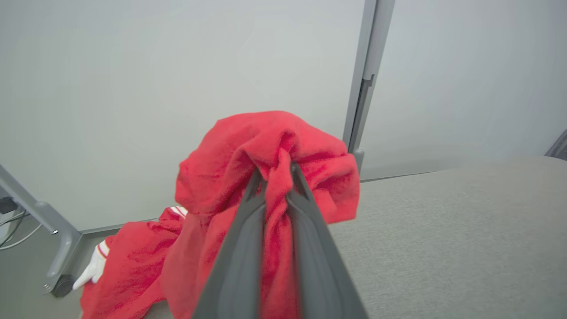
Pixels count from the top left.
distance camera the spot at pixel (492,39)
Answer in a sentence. From the viewpoint of this photo, the spot at pixel (492,39) is 0.536 m away.
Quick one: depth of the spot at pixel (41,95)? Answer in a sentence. Measured from the camera, the spot at pixel (41,95) is 0.403 m away.
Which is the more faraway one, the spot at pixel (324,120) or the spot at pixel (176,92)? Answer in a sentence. In this photo, of the spot at pixel (324,120) and the spot at pixel (176,92), the more distant one is the spot at pixel (324,120).
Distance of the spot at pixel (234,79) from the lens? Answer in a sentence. The camera is separated from the spot at pixel (234,79) by 0.499 m.
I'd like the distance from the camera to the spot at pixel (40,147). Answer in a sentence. The spot at pixel (40,147) appears at a camera distance of 0.449 m.
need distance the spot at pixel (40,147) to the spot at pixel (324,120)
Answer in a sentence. Measured point to point, the spot at pixel (40,147) and the spot at pixel (324,120) are 0.672 m apart.
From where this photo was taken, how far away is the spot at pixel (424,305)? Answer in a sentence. The spot at pixel (424,305) has a depth from the camera of 0.270 m.
